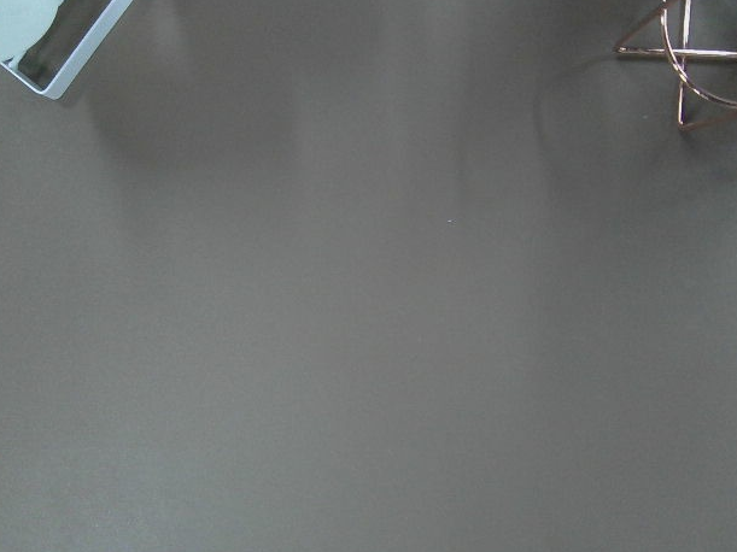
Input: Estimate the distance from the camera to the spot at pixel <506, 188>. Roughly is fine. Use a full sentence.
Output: In this image, the depth of the spot at pixel <506, 188> is roughly 337 millimeters.
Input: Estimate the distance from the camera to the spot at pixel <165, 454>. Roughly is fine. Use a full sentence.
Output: In this image, the depth of the spot at pixel <165, 454> is roughly 348 millimeters.
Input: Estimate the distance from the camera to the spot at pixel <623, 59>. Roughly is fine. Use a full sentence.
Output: In this image, the depth of the spot at pixel <623, 59> is roughly 331 millimeters.
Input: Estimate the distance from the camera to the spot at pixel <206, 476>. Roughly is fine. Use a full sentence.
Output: In this image, the depth of the spot at pixel <206, 476> is roughly 349 millimeters.
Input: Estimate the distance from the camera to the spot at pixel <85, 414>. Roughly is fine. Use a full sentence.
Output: In this image, the depth of the spot at pixel <85, 414> is roughly 345 millimeters.
